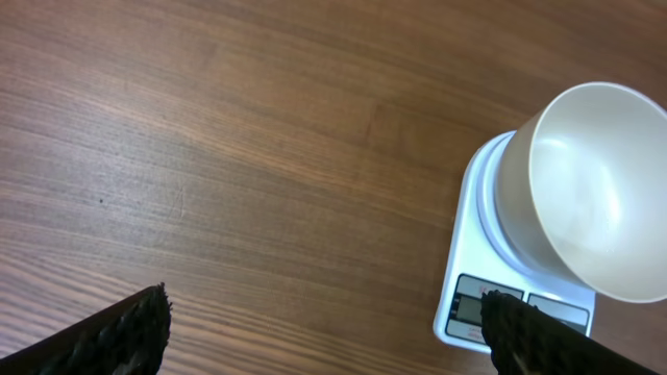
> Can you tell how far point (48, 355) is from the camera? In centimeters, please. Reply in plain English.
5.8 cm from the camera.
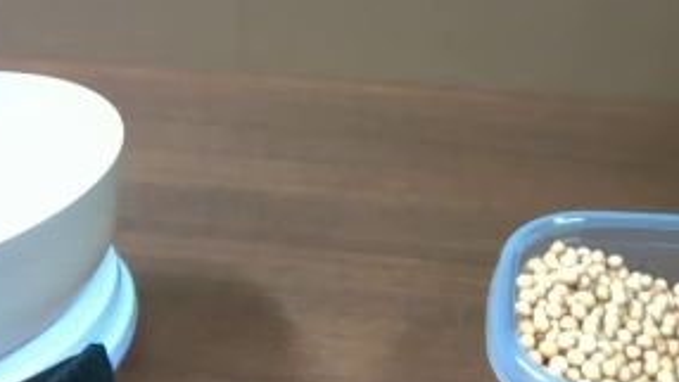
> Can you tell how far point (160, 340) is from the camera? In centimeters, please. Reply in plain English.
39.0 cm from the camera.
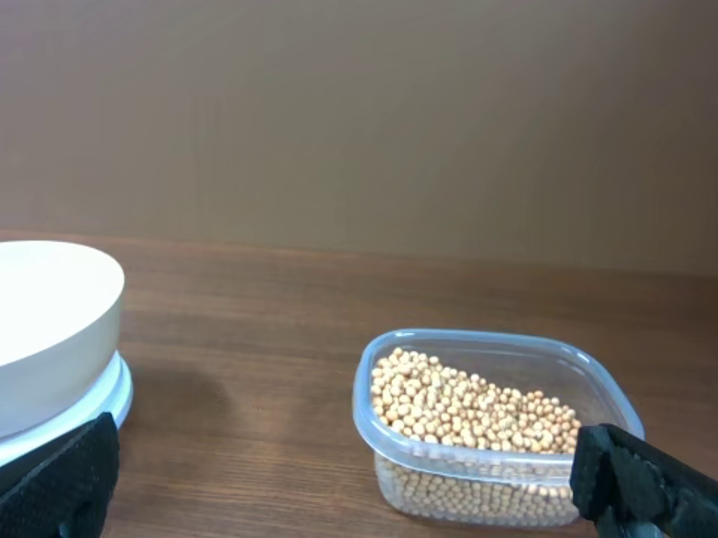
> Can you tell how far point (473, 132) is from the camera? In centimeters, please. Reply in plain English.
56.5 cm from the camera.
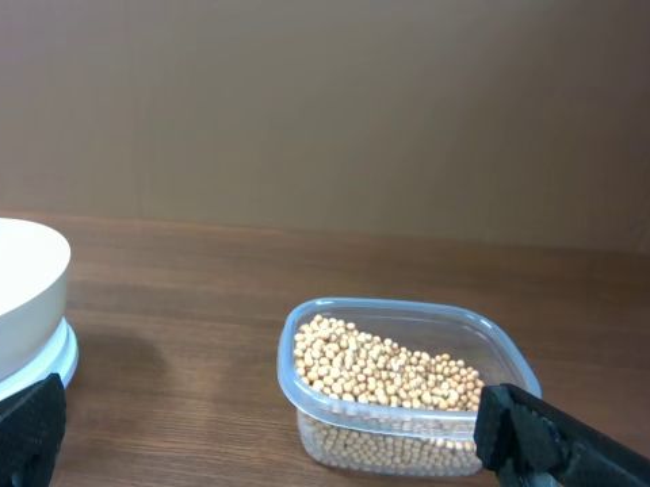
> Can you tell how far point (459, 338) is from the camera? In centimeters, please. Reply in plain English.
34.6 cm from the camera.
